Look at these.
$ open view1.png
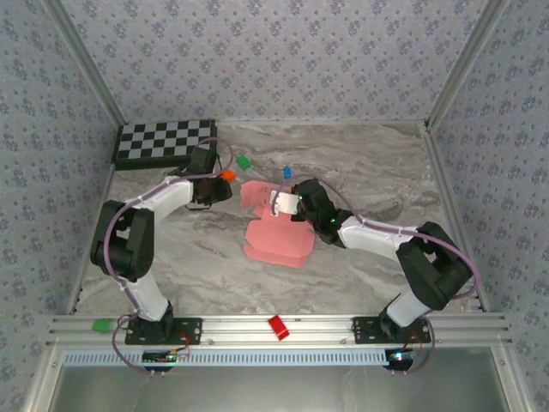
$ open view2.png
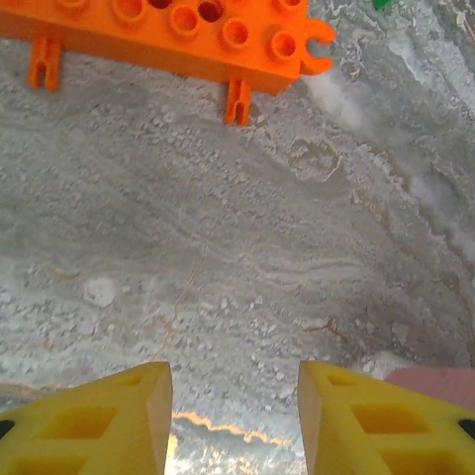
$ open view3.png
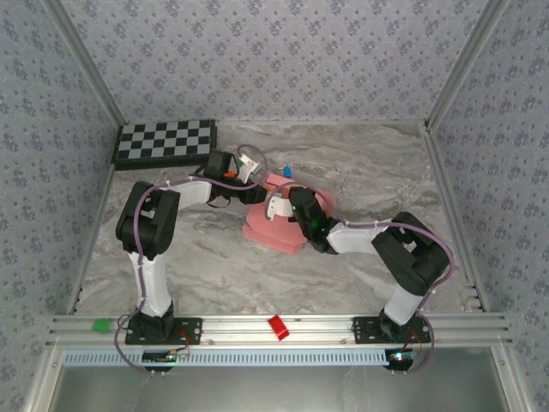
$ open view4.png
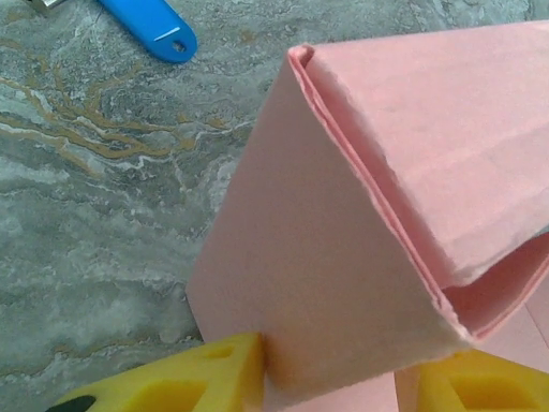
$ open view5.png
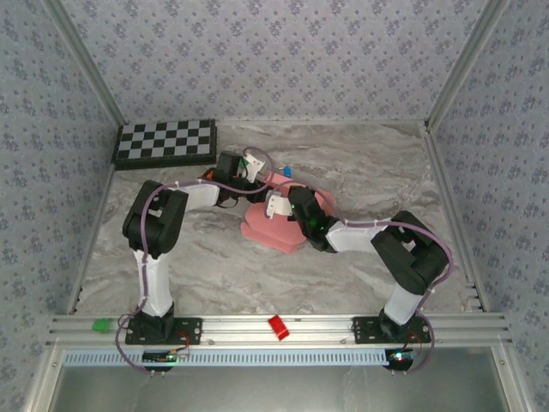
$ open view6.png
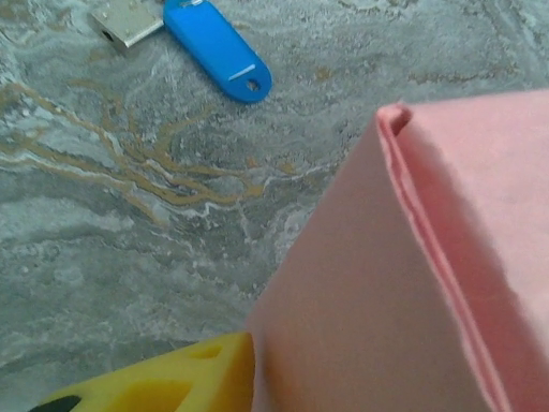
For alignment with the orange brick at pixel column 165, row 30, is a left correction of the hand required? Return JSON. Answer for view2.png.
{"estimate": true}
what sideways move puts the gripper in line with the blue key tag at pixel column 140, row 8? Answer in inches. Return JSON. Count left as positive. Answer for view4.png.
{"left_in": 2.8}
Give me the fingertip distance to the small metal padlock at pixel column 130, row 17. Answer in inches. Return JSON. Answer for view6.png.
{"estimate_in": 5.0}
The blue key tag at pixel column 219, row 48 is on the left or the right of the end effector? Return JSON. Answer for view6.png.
{"estimate": "left"}
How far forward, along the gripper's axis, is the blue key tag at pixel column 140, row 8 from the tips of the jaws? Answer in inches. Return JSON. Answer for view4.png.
{"estimate_in": 4.1}
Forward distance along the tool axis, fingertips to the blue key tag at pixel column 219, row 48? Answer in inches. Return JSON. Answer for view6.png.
{"estimate_in": 3.7}
